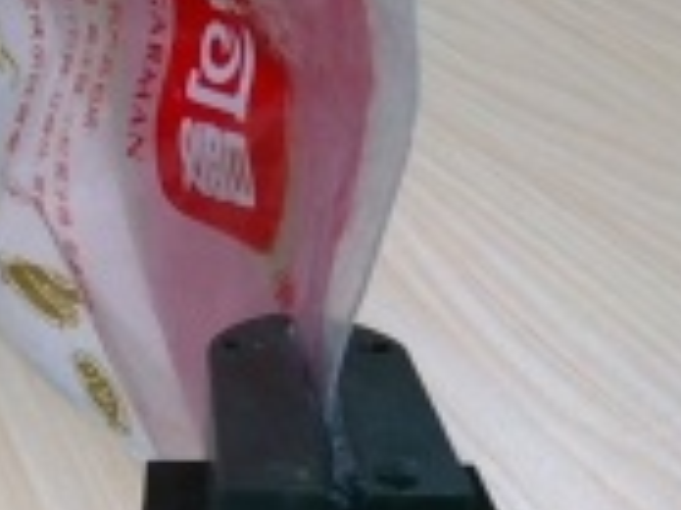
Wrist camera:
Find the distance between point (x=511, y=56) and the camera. approximately 481 mm
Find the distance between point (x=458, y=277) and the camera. approximately 375 mm
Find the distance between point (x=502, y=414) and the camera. approximately 327 mm
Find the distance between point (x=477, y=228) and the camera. approximately 394 mm
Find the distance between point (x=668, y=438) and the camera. approximately 318 mm
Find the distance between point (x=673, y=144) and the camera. approximately 426 mm
